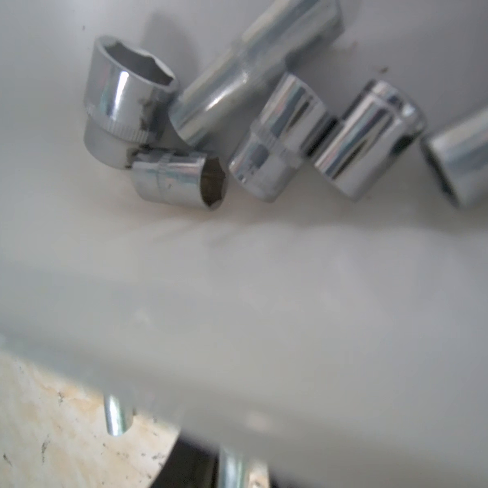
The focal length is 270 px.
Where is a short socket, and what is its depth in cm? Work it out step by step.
Location: (132, 83)
Edge pixels: (85, 92), (165, 120)
Span in the image = √((165 - 85)² + (120 - 92)²) = 85 px
Physical span ≈ 2.4 cm
Depth = focal length · physical span / span in the image = 270 · 2.4 / 85 = 7.6 cm
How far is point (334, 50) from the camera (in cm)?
6.5
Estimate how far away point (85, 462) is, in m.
0.16
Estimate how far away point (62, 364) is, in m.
0.15
